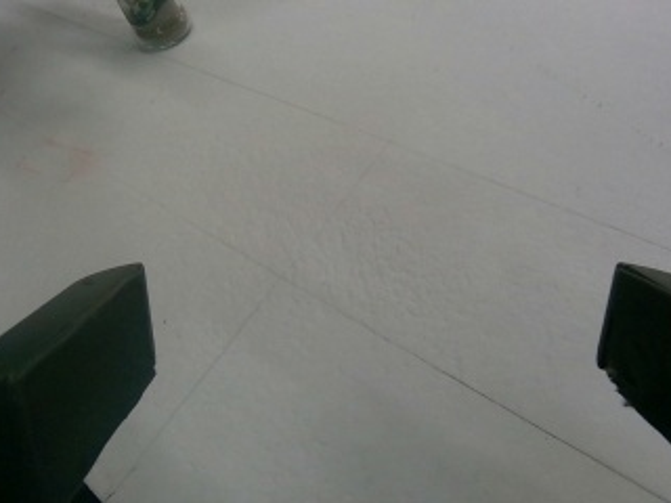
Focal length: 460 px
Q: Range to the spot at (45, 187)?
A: 25.8 cm
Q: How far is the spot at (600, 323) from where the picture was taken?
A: 17.7 cm
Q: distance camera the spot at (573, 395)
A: 16.6 cm
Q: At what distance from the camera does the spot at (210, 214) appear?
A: 23.1 cm
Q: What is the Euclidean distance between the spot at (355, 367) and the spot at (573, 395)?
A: 8.0 cm
